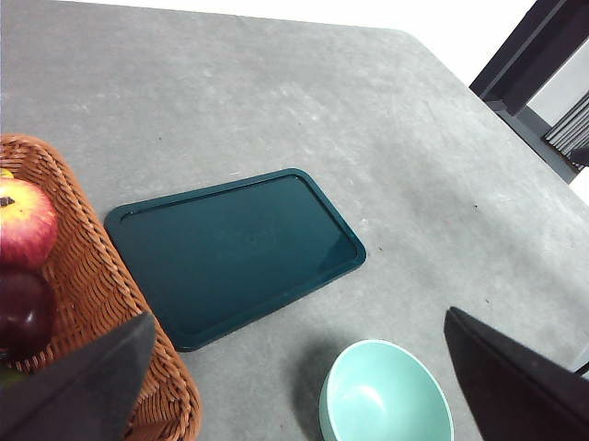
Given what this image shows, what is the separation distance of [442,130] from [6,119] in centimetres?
71.9

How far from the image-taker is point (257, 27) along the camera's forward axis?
31.75 inches

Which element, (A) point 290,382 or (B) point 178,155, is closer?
(A) point 290,382

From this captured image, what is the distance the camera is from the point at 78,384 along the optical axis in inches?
3.45

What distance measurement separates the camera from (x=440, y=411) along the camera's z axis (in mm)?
379

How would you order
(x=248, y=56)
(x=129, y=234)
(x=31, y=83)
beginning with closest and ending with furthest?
(x=129, y=234)
(x=31, y=83)
(x=248, y=56)

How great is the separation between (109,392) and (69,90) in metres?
0.512

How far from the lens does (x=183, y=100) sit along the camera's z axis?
1.917ft

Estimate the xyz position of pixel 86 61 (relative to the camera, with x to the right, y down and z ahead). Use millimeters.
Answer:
(-284, -212, 554)

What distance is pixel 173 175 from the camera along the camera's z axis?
49.0 cm

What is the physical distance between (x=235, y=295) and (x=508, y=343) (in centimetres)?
34.2

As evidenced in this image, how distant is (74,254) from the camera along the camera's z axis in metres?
0.341

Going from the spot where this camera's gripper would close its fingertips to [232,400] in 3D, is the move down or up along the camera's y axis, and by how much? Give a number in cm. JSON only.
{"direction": "down", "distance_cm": 12.3}

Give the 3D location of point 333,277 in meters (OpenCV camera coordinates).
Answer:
(0.037, 0.064, 0.480)

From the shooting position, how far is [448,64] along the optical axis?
4.302 feet

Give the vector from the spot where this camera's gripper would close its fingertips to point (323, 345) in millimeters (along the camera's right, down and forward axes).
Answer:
(21, 98, 302)

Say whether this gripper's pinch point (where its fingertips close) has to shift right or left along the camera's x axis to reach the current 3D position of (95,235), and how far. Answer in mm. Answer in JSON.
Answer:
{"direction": "left", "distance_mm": 163}

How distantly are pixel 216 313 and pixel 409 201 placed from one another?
0.369 meters

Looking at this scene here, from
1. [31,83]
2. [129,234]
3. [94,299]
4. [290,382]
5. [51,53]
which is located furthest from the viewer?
[51,53]

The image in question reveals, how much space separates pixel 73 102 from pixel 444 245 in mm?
522

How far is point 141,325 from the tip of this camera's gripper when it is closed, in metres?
0.046

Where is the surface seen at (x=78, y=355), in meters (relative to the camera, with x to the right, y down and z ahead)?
(-0.050, 0.030, 0.095)

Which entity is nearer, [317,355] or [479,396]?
[479,396]

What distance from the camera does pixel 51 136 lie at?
454 millimetres

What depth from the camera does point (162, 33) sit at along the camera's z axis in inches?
26.22

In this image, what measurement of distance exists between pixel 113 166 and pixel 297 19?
1.998 feet

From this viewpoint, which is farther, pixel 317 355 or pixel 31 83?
pixel 31 83
